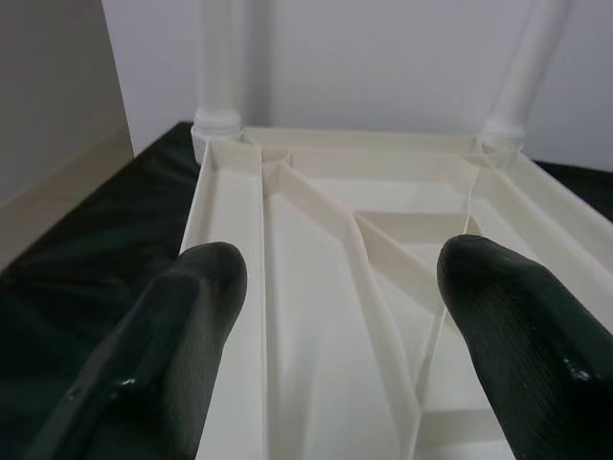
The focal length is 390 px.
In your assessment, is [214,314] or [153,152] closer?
[214,314]

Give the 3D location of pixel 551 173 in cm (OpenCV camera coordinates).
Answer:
(26.9, -6.4, 43.3)

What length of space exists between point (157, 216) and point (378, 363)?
0.209 meters

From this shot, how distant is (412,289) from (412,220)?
0.058m

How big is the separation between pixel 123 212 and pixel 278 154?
0.139m

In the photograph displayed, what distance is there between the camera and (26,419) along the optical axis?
18.2 cm

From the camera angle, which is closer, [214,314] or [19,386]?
[214,314]

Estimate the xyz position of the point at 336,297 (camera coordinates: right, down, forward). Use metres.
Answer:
(0.016, 0.042, 0.242)

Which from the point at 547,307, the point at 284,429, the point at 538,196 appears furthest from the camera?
the point at 538,196

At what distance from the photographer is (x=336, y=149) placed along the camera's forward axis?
0.365m

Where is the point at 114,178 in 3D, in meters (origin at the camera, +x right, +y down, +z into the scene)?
(-0.180, -0.048, 0.353)

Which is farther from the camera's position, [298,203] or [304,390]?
[298,203]

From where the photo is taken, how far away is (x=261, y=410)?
17.4cm

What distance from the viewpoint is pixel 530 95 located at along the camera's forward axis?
420 millimetres

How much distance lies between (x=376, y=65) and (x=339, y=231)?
23.6cm

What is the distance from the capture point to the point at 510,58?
40.3 centimetres

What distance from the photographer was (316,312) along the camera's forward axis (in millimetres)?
230

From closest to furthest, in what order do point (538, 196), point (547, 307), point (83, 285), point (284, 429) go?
point (547, 307), point (284, 429), point (83, 285), point (538, 196)

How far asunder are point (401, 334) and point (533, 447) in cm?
16.3

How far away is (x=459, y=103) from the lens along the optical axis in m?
0.441

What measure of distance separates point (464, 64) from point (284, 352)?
37.0 centimetres

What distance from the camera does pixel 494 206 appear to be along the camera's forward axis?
0.354 metres

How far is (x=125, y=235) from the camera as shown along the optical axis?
291 mm
